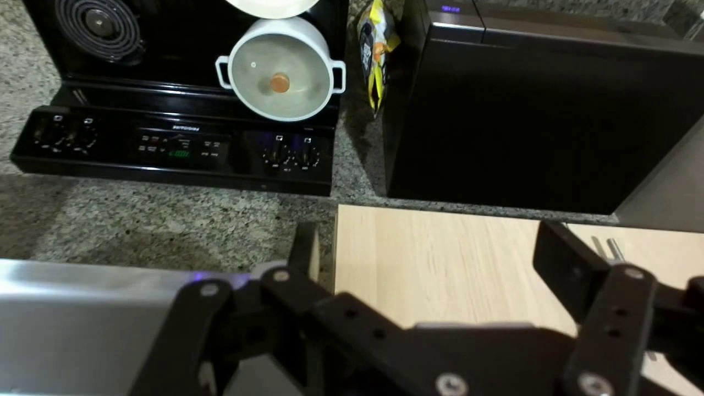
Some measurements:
How far is pixel 455,26 from pixel 494,17 (cm)? -> I'd say 9.5 centimeters.
What depth would a depth sensor at the camera report for pixel 494,17 (cm)? -> 74.7 centimeters from the camera.
Pixel 129,64: more than 58 centimeters from the lens or not? (Y/N) -> Y
What distance separates pixel 591,86 from the camera (cm)? -> Somewhere near 80.0 centimeters.
